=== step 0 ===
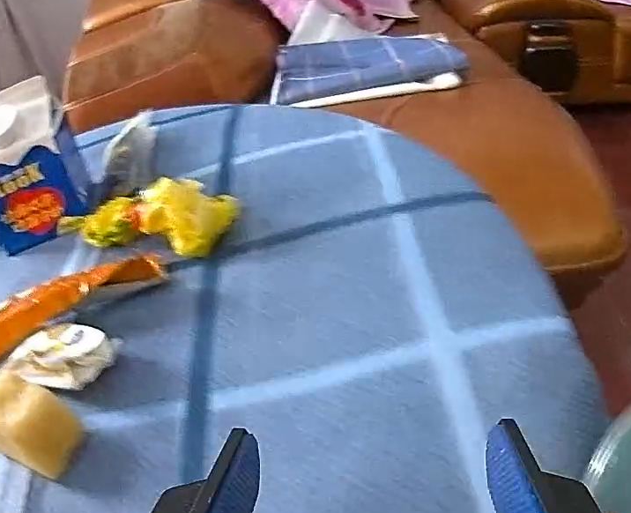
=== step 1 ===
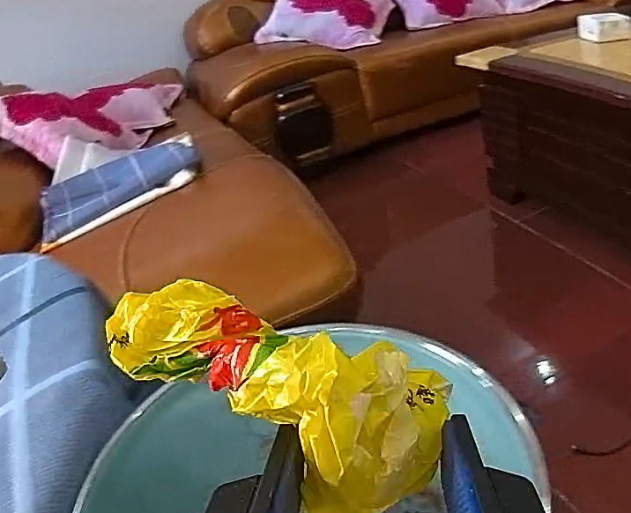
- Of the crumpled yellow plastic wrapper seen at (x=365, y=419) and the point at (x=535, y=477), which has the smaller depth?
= crumpled yellow plastic wrapper seen at (x=365, y=419)
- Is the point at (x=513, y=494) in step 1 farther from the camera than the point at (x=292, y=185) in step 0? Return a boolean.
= False
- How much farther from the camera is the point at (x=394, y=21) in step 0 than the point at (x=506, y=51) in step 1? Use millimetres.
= 244
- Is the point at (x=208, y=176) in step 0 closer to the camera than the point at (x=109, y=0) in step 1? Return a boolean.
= True
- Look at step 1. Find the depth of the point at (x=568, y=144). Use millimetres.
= 1185
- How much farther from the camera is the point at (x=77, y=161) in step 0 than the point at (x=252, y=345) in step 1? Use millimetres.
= 254
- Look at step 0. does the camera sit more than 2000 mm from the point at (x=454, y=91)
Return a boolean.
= False
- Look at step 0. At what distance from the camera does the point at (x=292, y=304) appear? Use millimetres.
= 260
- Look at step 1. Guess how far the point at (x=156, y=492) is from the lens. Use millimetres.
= 277
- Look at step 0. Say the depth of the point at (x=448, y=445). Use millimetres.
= 178
